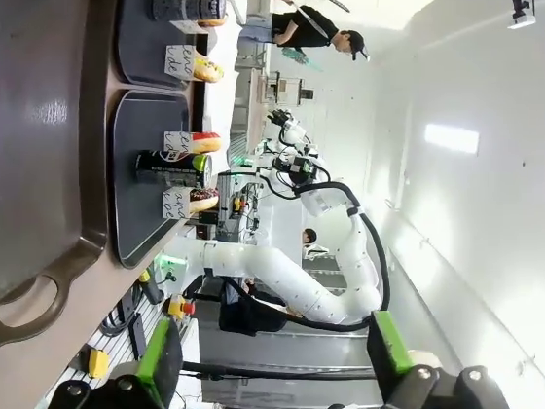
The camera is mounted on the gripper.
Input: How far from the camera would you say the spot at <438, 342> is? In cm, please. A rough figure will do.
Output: 236 cm
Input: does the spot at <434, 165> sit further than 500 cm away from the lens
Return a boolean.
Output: false
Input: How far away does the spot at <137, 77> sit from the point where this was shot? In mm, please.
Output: 478 mm
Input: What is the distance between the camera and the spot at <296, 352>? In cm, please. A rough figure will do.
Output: 314 cm
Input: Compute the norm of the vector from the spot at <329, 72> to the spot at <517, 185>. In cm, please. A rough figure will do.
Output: 261 cm
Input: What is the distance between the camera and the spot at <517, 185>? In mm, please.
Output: 1653 mm
